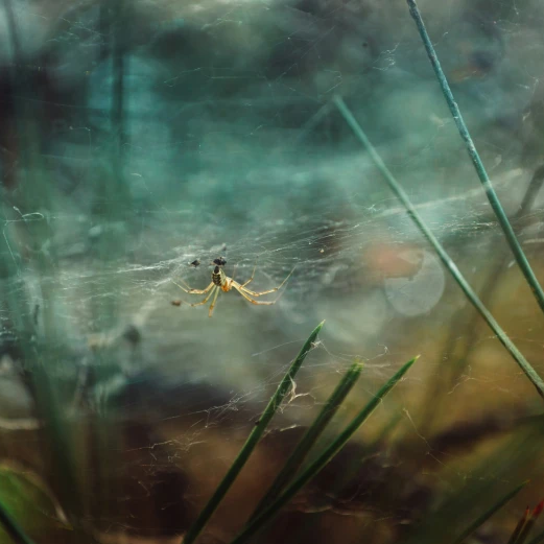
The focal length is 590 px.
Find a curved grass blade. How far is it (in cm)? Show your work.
Location: (250, 441)
Edge pixels: (187, 543), (323, 322)
Apparent span = √((323 − 187)² + (543 − 322)²) = 259 px
True span ≈ 3.6 cm
Distance from the camera = focal length × true span ÷ apparent span = 590 × 3.6 ÷ 259 = 8.2 cm
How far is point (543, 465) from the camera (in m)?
0.126
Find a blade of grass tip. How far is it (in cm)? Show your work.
Location: (310, 436)
Edge pixels: (252, 518), (360, 363)
Apparent span = √((360 − 252)² + (518 − 363)²) = 189 px
True span ≈ 2.7 cm
Distance from the camera = focal length × true span ÷ apparent span = 590 × 2.7 ÷ 189 = 8.4 cm
